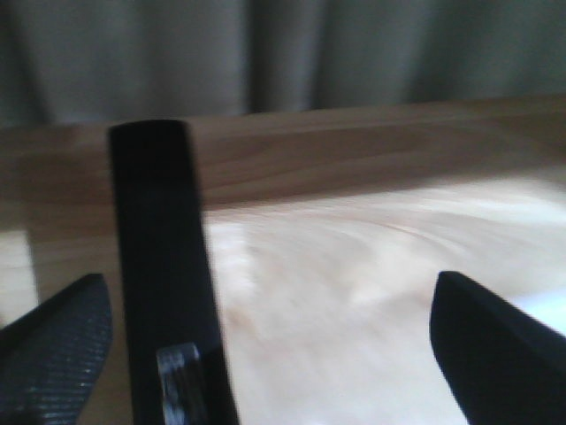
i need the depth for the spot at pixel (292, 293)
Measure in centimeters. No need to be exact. 23
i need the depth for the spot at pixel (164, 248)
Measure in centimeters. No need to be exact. 17
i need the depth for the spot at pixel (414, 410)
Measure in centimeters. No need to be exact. 20
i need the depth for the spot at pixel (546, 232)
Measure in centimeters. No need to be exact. 28
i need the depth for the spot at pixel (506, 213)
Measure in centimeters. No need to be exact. 28
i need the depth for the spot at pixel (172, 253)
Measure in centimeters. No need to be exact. 17
